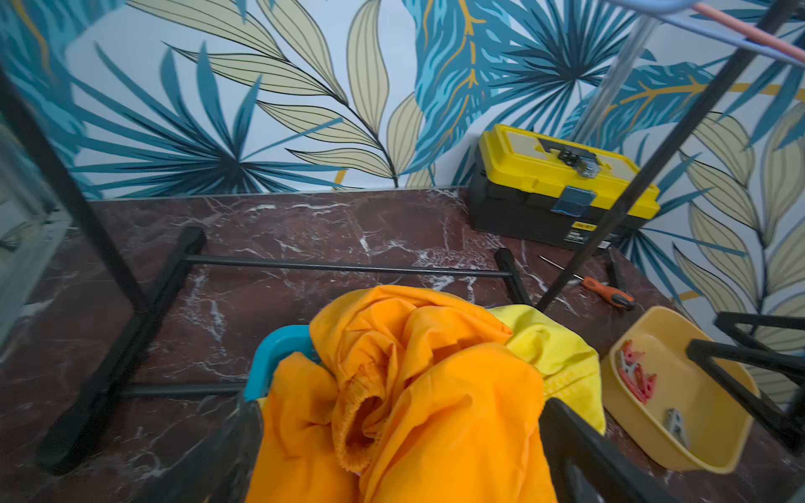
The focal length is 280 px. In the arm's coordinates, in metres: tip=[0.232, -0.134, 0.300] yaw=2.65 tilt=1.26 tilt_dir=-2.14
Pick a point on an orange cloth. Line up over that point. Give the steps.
Orange cloth: at (417, 425)
Spot straight below the gripper: (345, 494)
Error right in the image ~ 0.045 m
Error up in the image ~ 0.034 m
Image right, in the arm's axes = (cos(yaw), sin(yaw)) = (cos(2.65), sin(2.65)) = (-0.882, 0.472)
Image up, in the arm's axes = (-sin(yaw), cos(yaw)) = (-0.472, -0.882)
Move = error right * image right + error up * image up = 0.045 * (-0.882, 0.472) + 0.034 * (-0.472, -0.882) = (-0.056, -0.009) m
New position = tip + move = (0.232, -0.134) + (-0.056, -0.009) = (0.176, -0.143) m
Length of the move = sqrt((-0.056)**2 + (-0.009)**2) = 0.057 m
Lined up already (within 0.02 m)? 0.057 >= 0.02, so no
